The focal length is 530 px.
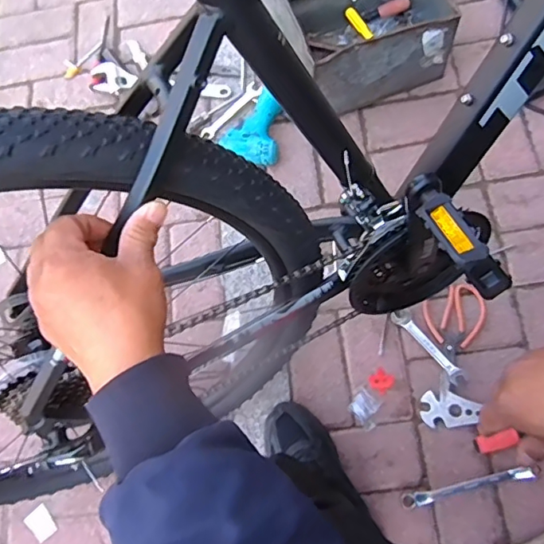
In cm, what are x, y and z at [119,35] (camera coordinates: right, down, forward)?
(-32.7, -51.1, 114.8)

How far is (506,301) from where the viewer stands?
0.897m

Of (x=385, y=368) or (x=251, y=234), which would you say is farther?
(x=385, y=368)

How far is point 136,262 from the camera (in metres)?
0.377

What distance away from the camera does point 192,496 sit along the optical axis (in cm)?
31.4

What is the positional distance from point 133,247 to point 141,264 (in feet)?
0.058

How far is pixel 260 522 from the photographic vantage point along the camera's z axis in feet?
1.045

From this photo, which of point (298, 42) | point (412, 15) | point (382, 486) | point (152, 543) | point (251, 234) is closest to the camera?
point (152, 543)

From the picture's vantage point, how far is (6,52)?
119.1cm

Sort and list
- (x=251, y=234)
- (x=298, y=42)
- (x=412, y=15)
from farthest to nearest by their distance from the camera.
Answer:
(x=412, y=15) > (x=298, y=42) > (x=251, y=234)

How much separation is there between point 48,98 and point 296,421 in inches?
33.85

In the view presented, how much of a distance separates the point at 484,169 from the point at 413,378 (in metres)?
0.408

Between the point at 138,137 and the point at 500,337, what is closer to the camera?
the point at 138,137

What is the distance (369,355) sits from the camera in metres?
0.914

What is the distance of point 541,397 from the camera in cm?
40.1

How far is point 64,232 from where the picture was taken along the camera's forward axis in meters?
0.377

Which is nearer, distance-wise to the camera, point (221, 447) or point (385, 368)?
point (221, 447)

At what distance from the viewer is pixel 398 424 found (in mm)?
867

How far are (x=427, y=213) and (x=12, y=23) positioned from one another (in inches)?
46.90

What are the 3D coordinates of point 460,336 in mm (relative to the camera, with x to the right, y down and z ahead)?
(317, 108, 887)

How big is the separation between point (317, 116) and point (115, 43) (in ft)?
2.836

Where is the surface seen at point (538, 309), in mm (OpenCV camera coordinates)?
(445, 62, 881)

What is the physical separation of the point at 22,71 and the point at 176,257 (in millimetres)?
574
